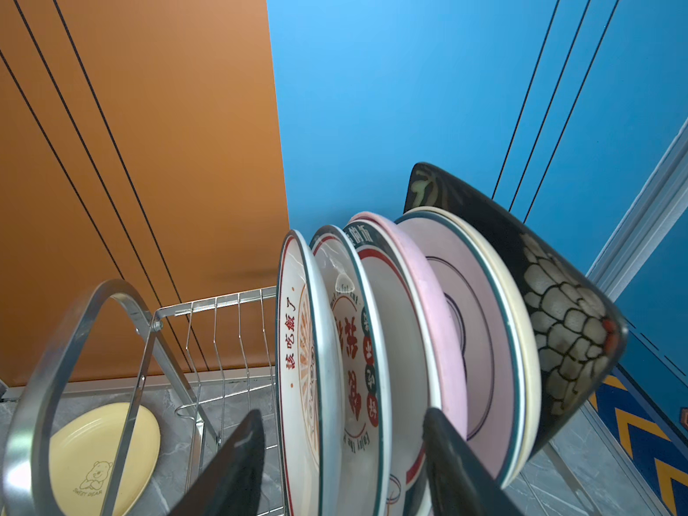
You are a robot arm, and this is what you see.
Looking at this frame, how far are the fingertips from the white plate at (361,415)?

110mm

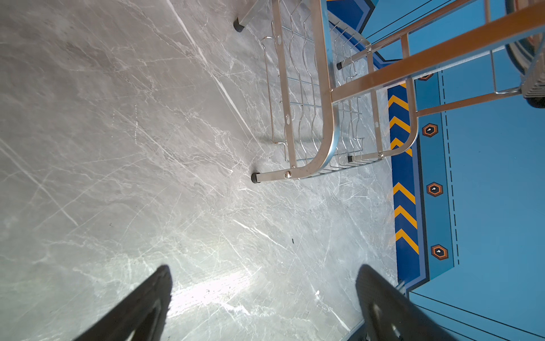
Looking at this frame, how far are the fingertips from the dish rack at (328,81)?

170mm

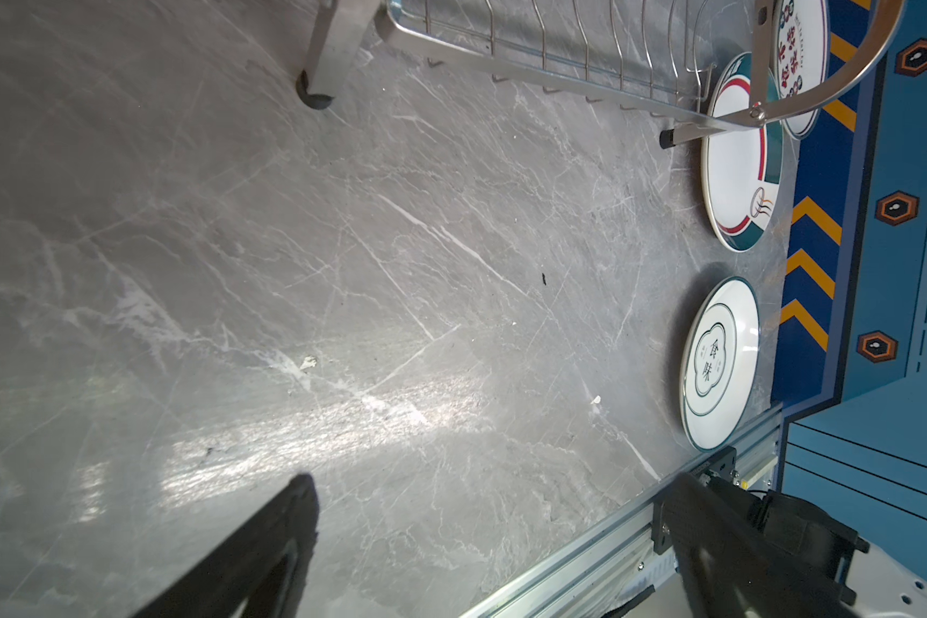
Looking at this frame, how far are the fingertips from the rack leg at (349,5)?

135mm

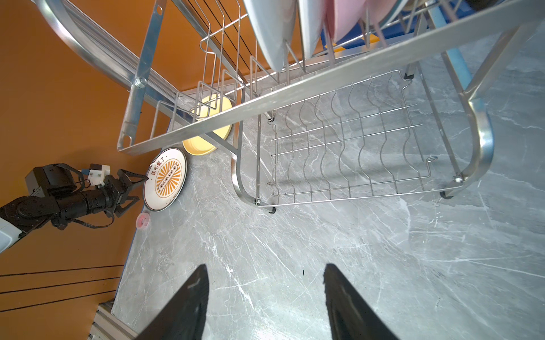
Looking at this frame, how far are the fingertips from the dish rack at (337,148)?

363mm

